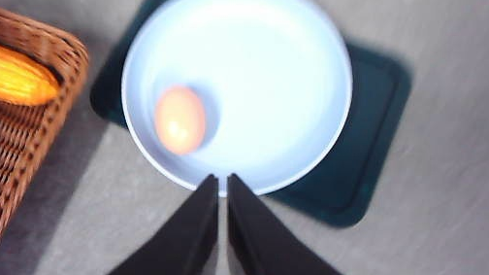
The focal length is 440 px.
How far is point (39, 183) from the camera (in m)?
0.394
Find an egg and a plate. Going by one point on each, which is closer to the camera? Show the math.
Egg: at (179, 114), depth ≈ 36.0 cm
Plate: at (258, 51), depth ≈ 41.3 cm
Compare the depths: 36.0 < 41.3
Closer: egg
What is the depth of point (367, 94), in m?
0.396
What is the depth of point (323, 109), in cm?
38.3
